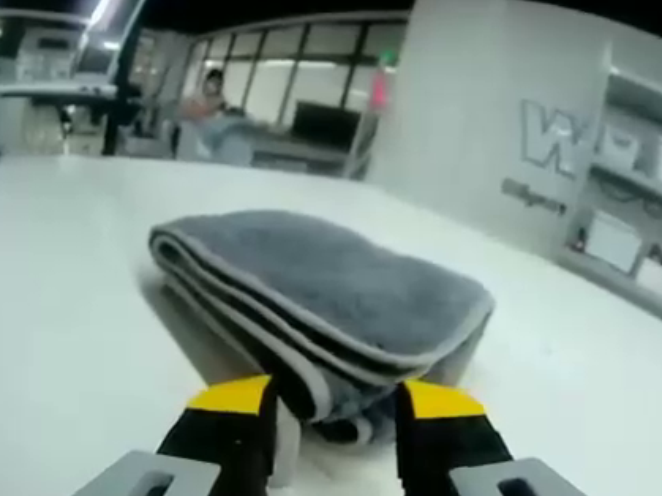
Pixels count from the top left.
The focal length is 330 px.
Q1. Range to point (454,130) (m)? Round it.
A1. 2.4

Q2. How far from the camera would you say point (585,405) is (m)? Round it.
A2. 0.2

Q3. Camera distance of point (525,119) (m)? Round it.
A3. 2.1

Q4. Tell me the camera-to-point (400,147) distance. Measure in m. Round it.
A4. 2.7

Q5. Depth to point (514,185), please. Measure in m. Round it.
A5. 2.2

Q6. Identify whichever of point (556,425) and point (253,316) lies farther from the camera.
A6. point (556,425)

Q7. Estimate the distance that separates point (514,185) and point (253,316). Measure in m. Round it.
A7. 2.6

